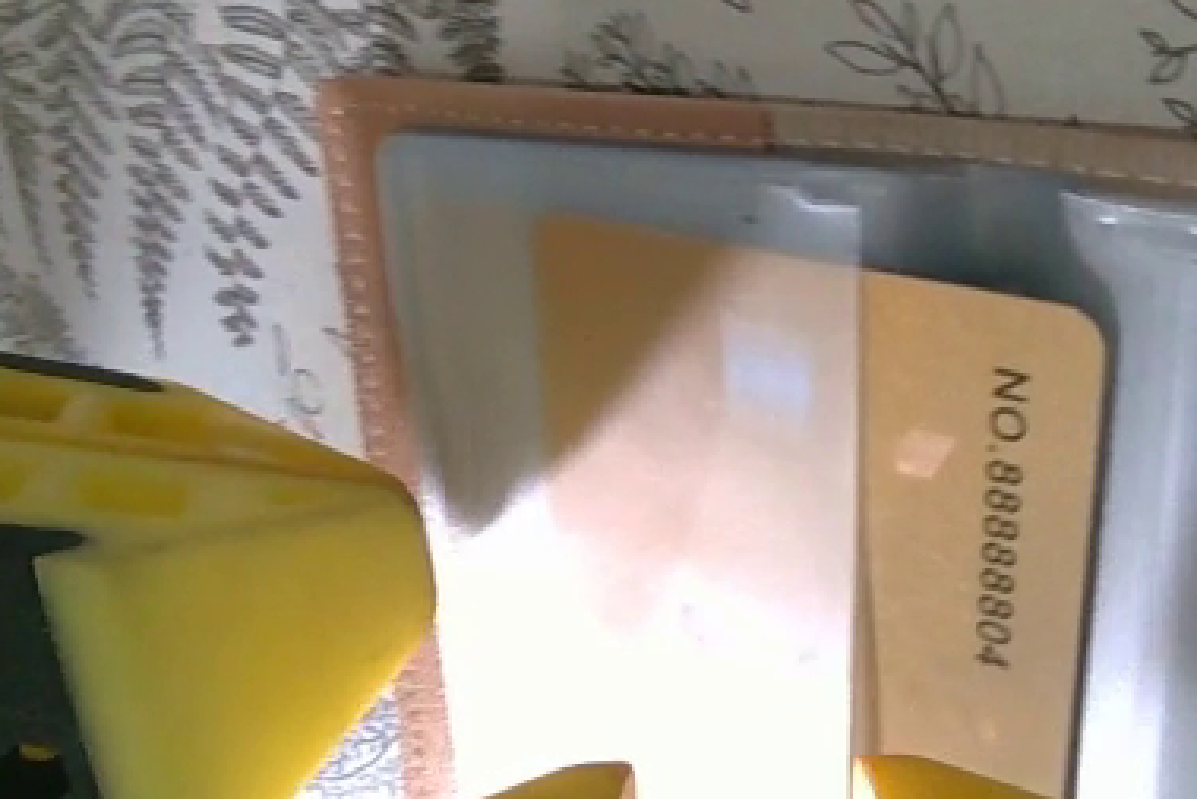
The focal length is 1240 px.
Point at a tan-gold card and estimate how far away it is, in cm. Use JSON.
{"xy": [977, 510], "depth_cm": 10.0}
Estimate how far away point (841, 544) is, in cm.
10.9
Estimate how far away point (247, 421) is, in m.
0.13
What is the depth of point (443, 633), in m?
0.15
